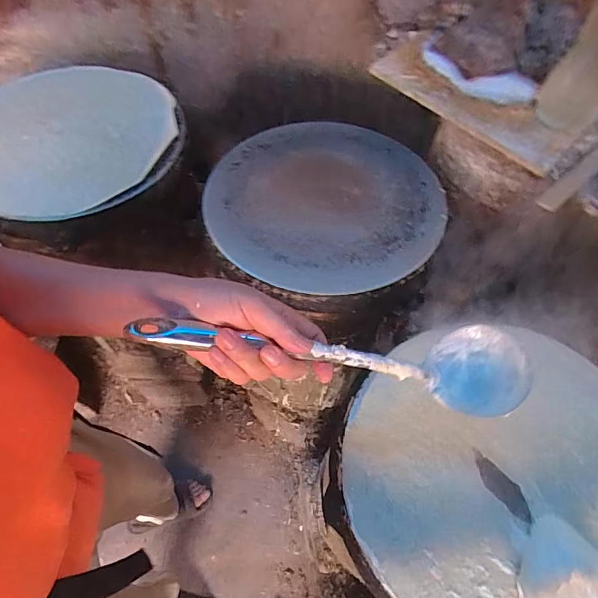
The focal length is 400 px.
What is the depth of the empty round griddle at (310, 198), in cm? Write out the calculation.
Opposite edges: (201, 209), (448, 209)
Real size ≈ 38.8 cm
Size in pixels = 448 − 201 = 247 px
Depth = focal length × real size ÷ size in pixels = 400 × 38.8 ÷ 247 = 62.8 cm
